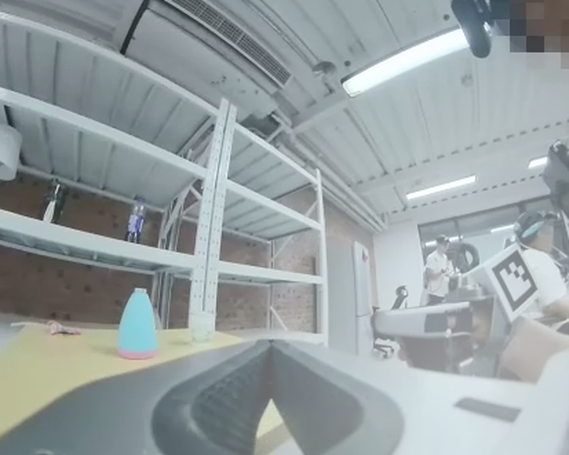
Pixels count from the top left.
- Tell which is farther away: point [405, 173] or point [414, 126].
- Point [405, 173].
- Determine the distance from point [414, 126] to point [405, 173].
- 103 centimetres.
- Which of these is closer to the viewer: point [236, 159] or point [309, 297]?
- Point [236, 159].
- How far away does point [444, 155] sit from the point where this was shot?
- 275 centimetres.
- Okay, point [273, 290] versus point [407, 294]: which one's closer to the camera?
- Point [273, 290].
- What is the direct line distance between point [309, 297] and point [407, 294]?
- 152 centimetres.
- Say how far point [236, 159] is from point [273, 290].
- 128 centimetres.
